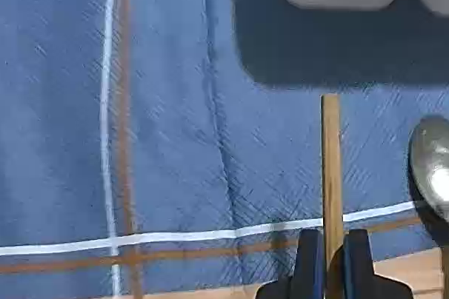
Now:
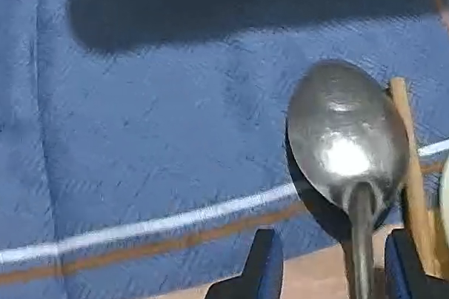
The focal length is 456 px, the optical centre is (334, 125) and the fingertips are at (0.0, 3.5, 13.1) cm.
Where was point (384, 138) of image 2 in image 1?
out of view
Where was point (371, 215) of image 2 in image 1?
out of view
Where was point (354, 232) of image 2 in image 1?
out of view
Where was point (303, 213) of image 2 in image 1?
[418, 223]
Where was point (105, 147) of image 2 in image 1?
[273, 159]
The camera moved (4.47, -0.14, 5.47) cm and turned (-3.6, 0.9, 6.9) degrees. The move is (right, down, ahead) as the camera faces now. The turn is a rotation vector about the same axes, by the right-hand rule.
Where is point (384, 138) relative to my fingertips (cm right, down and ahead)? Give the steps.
Match in image 1: out of view, so can't triangulate
Depth ~ 14.3 cm
Right of the camera = (x - centre x) * depth / focal length = (384 - 334) * 14.3 / 456 = 1.6 cm
Down from the camera = (y - centre y) * depth / focal length = (138 - 125) * 14.3 / 456 = 0.4 cm
Offset = (right, down, depth) - fingertips = (1.6, 0.4, 14.3) - (0.0, 3.5, 13.1) = (1.6, -3.1, 1.2) cm
Between the fingers? no
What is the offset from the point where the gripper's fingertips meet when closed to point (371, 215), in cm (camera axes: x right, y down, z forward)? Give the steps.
Match in image 1: out of view, so can't triangulate
Depth ~ 13.1 cm
Right of the camera = (x - centre x) * depth / focal length = (371 - 334) * 13.1 / 456 = 1.1 cm
Down from the camera = (y - centre y) * depth / focal length = (215 - 125) * 13.1 / 456 = 2.6 cm
Offset = (right, down, depth) - fingertips = (1.1, 2.6, 13.1) - (0.0, 3.5, 13.1) = (1.1, -0.9, 0.0) cm
Between the fingers? yes
